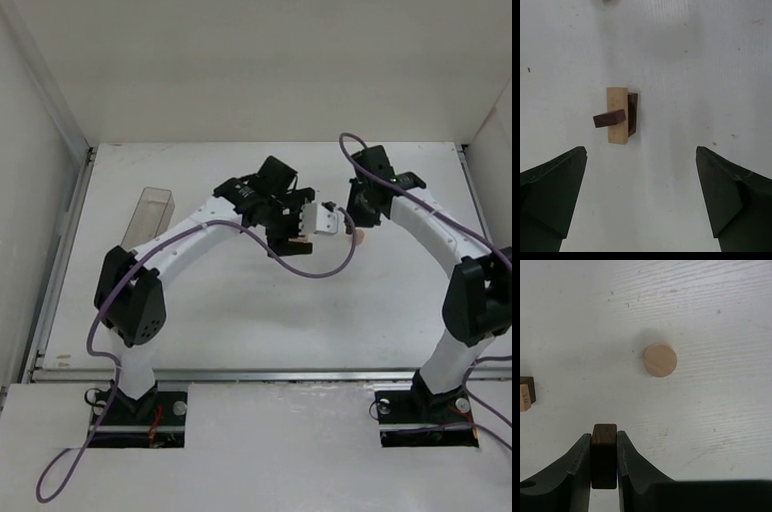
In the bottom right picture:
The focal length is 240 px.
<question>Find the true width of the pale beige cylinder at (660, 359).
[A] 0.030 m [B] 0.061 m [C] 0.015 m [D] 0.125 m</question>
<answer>[A] 0.030 m</answer>
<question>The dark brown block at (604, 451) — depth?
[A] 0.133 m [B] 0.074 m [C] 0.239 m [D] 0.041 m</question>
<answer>[A] 0.133 m</answer>
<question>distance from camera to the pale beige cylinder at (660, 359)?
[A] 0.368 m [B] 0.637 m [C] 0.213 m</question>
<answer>[C] 0.213 m</answer>
